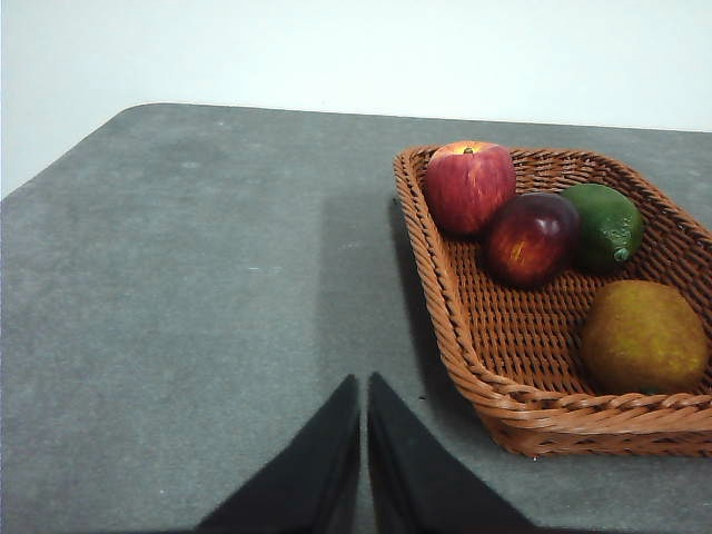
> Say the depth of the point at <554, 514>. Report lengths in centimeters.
About 22.3 cm.
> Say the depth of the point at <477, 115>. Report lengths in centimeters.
About 72.6 cm.
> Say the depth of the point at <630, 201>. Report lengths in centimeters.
About 36.0 cm.
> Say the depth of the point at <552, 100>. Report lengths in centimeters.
About 71.9 cm.
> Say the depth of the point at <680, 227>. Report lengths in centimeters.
About 34.0 cm.
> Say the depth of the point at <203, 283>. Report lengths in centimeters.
About 35.0 cm.
